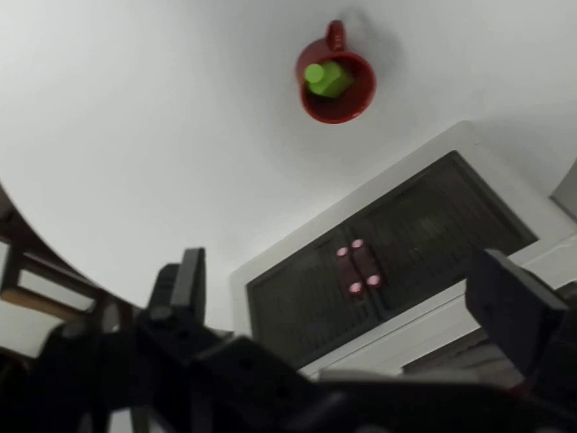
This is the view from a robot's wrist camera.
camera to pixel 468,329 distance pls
approximately 523 millimetres

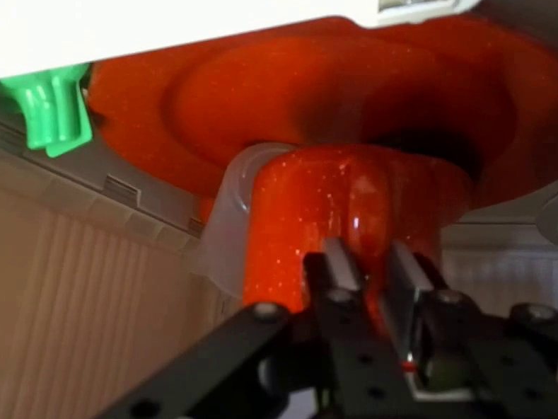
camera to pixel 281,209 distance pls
approximately 184 millimetres

